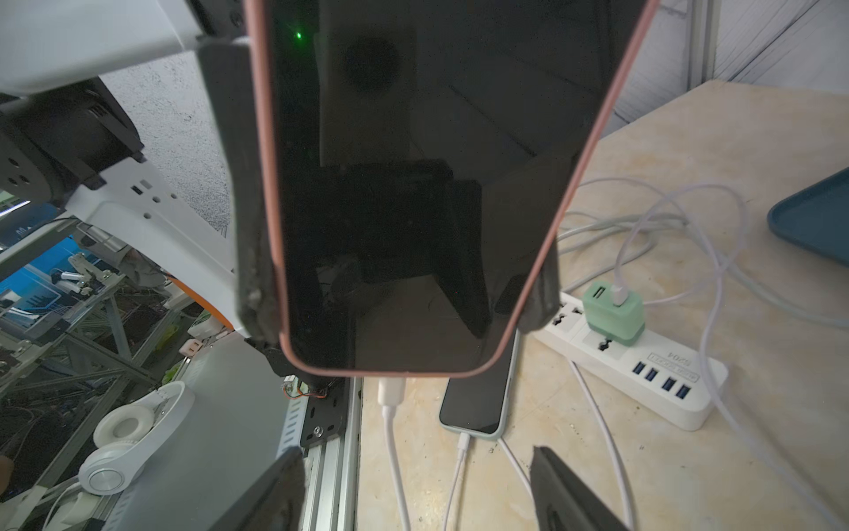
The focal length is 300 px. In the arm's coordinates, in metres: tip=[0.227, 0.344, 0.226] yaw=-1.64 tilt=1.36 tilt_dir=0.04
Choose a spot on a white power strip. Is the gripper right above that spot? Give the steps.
White power strip: pixel (652, 369)
Going straight down, the gripper lands: below the picture
Offset right in the picture ≈ 0.120 m
Offset up in the picture ≈ 0.102 m
Picture right, in the arm's axes = (cos(yaw), sin(yaw)) = (cos(-1.64), sin(-1.64)) = (-0.069, -0.998)
Picture up, in the arm's axes = (-sin(yaw), cos(yaw)) = (0.998, -0.069)
Move = offset right × picture right + offset up × picture up = 0.120 × (-0.069, -0.998) + 0.102 × (0.998, -0.069) = (0.094, -0.127) m
Target = tip + move = (0.227, 0.344) + (0.094, -0.127) = (0.321, 0.217) m
Length of the move = √(0.094² + (-0.127)²) = 0.158 m
Lined up (within 0.02 m)? 0.158 ≥ 0.02, so no
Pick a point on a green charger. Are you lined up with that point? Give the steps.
Green charger: pixel (617, 321)
Going straight down, the gripper lands: below the picture
Offset right in the picture ≈ 0.106 m
Offset up in the picture ≈ 0.128 m
Picture right, in the arm's axes = (cos(yaw), sin(yaw)) = (cos(-1.64), sin(-1.64)) = (-0.069, -0.998)
Picture up, in the arm's axes = (-sin(yaw), cos(yaw)) = (0.998, -0.069)
Move = offset right × picture right + offset up × picture up = 0.106 × (-0.069, -0.998) + 0.128 × (0.998, -0.069) = (0.120, -0.115) m
Target = tip + move = (0.227, 0.344) + (0.120, -0.115) = (0.347, 0.229) m
Length of the move = √(0.120² + (-0.115)²) = 0.166 m
Lined up (within 0.02 m)? 0.166 ≥ 0.02, so no
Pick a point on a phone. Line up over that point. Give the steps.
Phone: pixel (473, 412)
Going straight down, the gripper lands: below the picture
Offset right in the picture ≈ -0.041 m
Offset up in the picture ≈ 0.115 m
Picture right, in the arm's axes = (cos(yaw), sin(yaw)) = (cos(-1.64), sin(-1.64)) = (-0.069, -0.998)
Picture up, in the arm's axes = (-sin(yaw), cos(yaw)) = (0.998, -0.069)
Move = offset right × picture right + offset up × picture up = -0.041 × (-0.069, -0.998) + 0.115 × (0.998, -0.069) = (0.118, 0.033) m
Target = tip + move = (0.227, 0.344) + (0.118, 0.033) = (0.345, 0.377) m
Length of the move = √(0.118² + 0.033²) = 0.123 m
Lined up before moving (within 0.02 m)? 0.123 ≥ 0.02, so no
